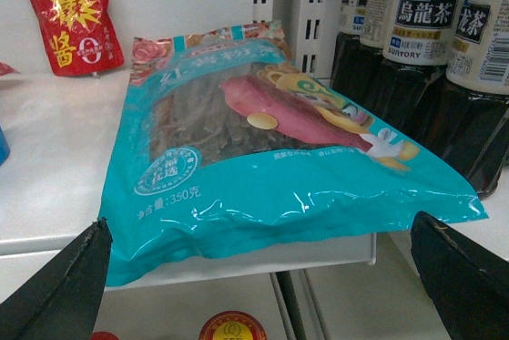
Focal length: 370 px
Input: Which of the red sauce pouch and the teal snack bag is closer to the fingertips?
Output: the teal snack bag
